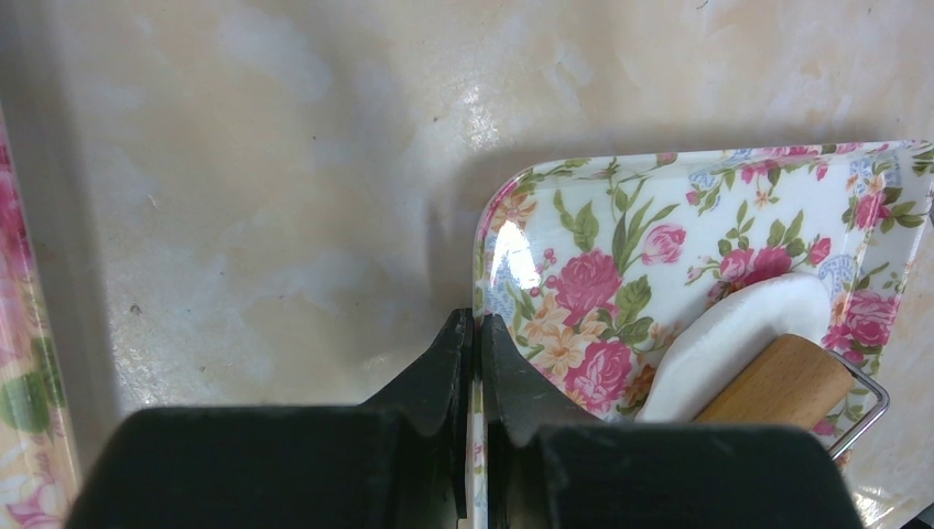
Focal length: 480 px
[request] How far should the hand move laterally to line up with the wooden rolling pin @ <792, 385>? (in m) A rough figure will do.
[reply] 0.12 metres right
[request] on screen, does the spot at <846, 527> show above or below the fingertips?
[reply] Below
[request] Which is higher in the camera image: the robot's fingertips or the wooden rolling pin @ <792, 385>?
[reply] The robot's fingertips
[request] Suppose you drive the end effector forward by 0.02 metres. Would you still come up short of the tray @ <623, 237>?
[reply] Yes
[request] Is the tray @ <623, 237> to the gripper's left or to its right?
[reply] Right
